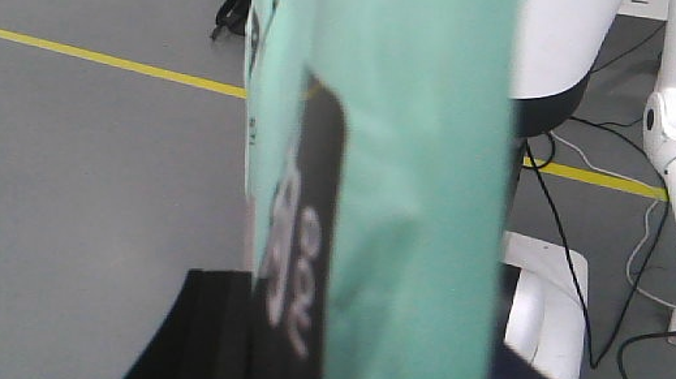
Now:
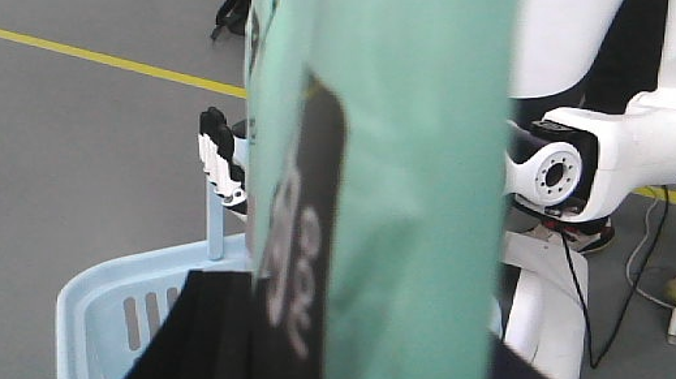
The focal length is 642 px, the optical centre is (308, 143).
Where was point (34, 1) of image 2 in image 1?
[34, 2]
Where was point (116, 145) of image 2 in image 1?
[117, 145]
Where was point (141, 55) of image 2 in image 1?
[141, 55]
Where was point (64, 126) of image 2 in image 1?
[65, 127]
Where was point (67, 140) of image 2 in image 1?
[67, 140]
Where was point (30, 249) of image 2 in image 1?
[31, 249]
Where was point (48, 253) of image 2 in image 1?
[50, 253]
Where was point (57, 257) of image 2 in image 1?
[59, 257]
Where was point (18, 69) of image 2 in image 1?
[19, 70]
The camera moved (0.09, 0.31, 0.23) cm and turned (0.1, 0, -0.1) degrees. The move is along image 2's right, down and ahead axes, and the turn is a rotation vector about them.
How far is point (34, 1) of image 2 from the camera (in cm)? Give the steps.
In image 1: (34, 2)
Lens distortion: small
Without the rotation = (34, 2) rotated by (-0.1, 0, 0.1) degrees = (34, 3)
Disparity in y = 3 - 1 = 2 px, too small to triangulate
Estimated depth ≈ 306.8 cm
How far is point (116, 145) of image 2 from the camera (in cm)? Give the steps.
In image 1: (117, 145)
Lens distortion: small
Without the rotation = (117, 145) rotated by (-0.1, 0, 0.1) degrees = (117, 146)
Disparity in x = 117 - 116 = 1 px, too small to triangulate
Estimated depth ≈ 208.6 cm
